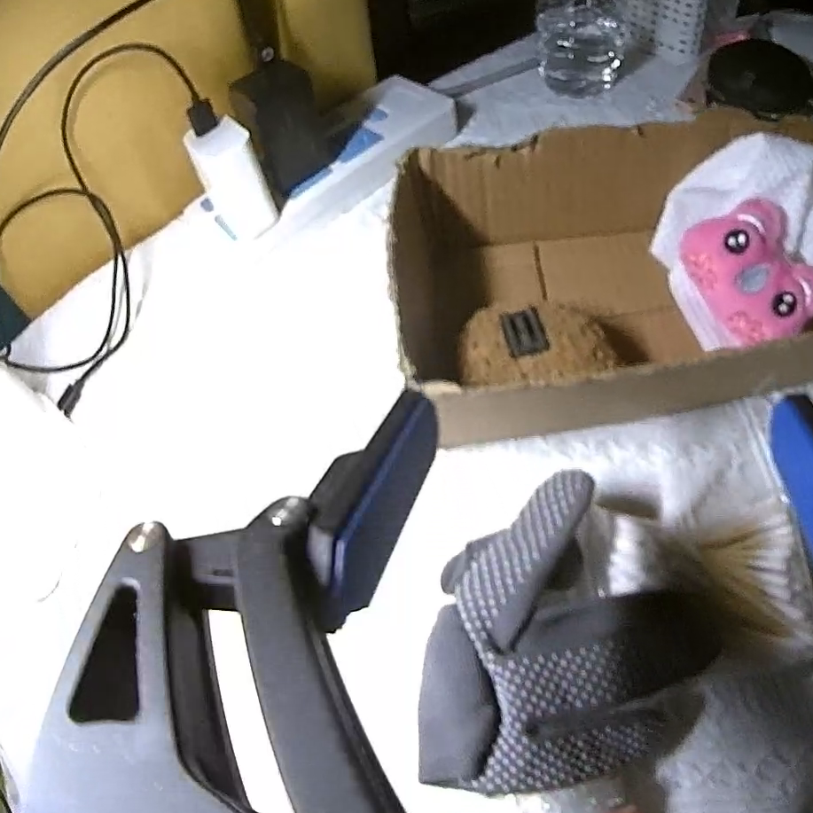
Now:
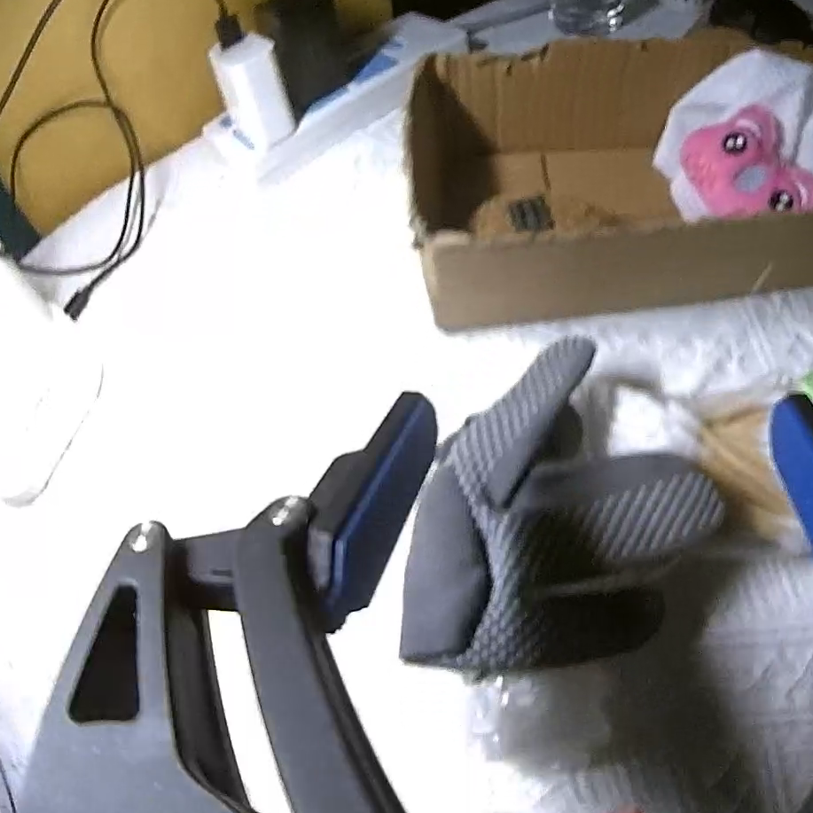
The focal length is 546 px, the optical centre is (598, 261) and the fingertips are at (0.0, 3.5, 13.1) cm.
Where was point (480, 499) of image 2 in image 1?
[486, 645]
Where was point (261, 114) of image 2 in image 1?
[241, 207]
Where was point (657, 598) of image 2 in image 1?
[657, 718]
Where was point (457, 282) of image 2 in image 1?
[451, 412]
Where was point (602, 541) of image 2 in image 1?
[604, 676]
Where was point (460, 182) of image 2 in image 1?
[451, 280]
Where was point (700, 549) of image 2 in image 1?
[698, 673]
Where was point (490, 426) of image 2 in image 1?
[492, 570]
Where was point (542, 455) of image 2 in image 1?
[544, 592]
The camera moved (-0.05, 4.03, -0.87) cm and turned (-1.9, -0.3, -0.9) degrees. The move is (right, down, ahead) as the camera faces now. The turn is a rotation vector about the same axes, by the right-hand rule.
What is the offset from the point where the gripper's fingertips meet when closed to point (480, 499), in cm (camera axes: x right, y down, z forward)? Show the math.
Same point in image 1: (486, 645)
Lens distortion: too large to triangulate
Depth ≈ 14.1 cm
Right of the camera ≈ -3.3 cm
Down from the camera ≈ 6.7 cm
Offset = (right, down, depth) - fingertips = (-3.3, 6.7, 14.1) - (0.0, 3.5, 13.1) = (-3.3, 3.2, 1.0) cm
If I closed now, would that point be between the fingertips? no
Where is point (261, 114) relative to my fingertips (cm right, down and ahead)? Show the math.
Same point in image 1: (241, 207)
Lens distortion: too large to triangulate
Depth ≈ 24.7 cm
Right of the camera ≈ -18.3 cm
Down from the camera ≈ -8.0 cm
Offset = (right, down, depth) - fingertips = (-18.3, -8.0, 24.7) - (0.0, 3.5, 13.1) = (-18.3, -11.5, 11.6) cm
If I closed now, would that point be between the fingertips? no
